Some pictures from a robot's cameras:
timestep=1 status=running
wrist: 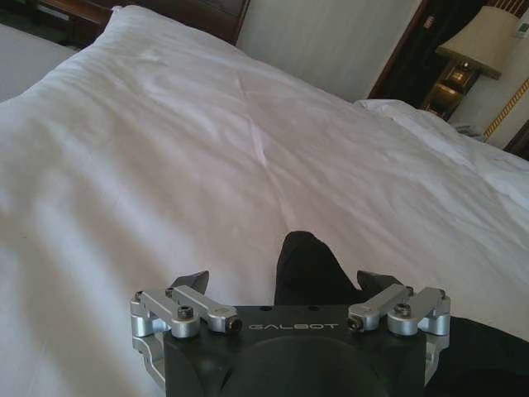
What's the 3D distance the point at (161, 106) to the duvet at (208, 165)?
Just about 17.7 cm.

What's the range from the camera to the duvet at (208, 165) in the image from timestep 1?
It's about 36.4 cm away.

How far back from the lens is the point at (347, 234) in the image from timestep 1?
Looks like 35.6 cm.

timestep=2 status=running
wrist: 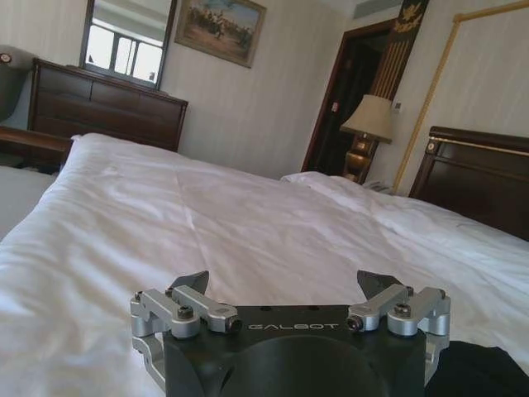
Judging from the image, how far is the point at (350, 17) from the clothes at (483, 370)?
Roughly 394.9 cm in a straight line.

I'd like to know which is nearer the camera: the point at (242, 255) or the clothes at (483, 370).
The nearer one is the clothes at (483, 370).

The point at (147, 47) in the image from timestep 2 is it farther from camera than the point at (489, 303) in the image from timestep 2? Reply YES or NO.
YES

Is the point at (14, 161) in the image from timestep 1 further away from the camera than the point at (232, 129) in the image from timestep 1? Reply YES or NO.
NO

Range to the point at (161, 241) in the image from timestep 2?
About 58.5 cm.

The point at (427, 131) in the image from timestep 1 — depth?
I'd say 126.2 cm.

